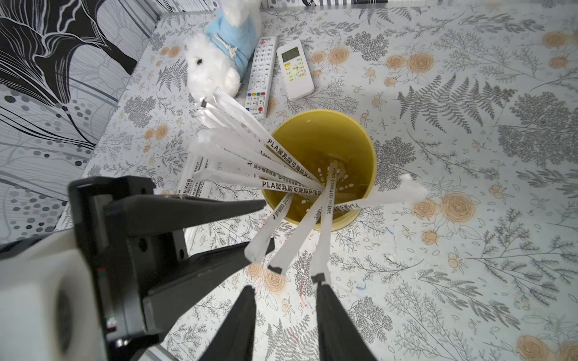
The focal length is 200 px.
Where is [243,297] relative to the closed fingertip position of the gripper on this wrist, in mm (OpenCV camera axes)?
(-18, -6, -12)

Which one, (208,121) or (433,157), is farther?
(433,157)

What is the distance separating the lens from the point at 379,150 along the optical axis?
0.335 m

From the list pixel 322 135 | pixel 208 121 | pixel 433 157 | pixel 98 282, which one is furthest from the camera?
pixel 433 157

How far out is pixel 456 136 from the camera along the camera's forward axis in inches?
12.04

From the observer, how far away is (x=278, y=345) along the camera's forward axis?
306 mm

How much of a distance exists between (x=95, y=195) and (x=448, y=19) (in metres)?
0.538

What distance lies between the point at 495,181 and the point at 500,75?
16.1 cm

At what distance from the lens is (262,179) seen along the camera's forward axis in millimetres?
203

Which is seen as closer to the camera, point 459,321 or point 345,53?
point 459,321

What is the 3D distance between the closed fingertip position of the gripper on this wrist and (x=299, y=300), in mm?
251

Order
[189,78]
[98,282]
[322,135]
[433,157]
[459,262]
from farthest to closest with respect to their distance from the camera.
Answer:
1. [189,78]
2. [433,157]
3. [459,262]
4. [322,135]
5. [98,282]

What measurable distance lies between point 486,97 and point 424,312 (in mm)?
308

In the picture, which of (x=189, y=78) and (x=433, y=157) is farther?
(x=189, y=78)

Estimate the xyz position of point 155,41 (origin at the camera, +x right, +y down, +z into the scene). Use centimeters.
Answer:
(-39.7, -39.4, 61.1)

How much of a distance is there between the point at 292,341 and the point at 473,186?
333mm

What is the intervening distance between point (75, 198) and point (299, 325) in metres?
0.307

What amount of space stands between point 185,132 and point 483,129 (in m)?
0.558

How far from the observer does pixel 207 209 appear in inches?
4.91

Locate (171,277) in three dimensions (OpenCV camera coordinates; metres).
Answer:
(-0.069, 0.054, 0.122)

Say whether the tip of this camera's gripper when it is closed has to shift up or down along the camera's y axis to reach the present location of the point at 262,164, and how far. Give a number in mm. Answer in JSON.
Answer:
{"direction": "up", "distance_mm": 65}

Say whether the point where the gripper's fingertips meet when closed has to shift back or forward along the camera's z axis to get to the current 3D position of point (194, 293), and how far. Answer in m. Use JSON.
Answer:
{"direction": "forward", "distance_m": 0.020}

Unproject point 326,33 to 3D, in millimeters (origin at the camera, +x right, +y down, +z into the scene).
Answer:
(86, -290, 427)

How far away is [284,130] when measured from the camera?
0.739ft

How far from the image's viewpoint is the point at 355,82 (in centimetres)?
37.8

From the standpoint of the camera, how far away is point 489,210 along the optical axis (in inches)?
10.71

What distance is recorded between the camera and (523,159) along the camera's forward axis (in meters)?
0.276
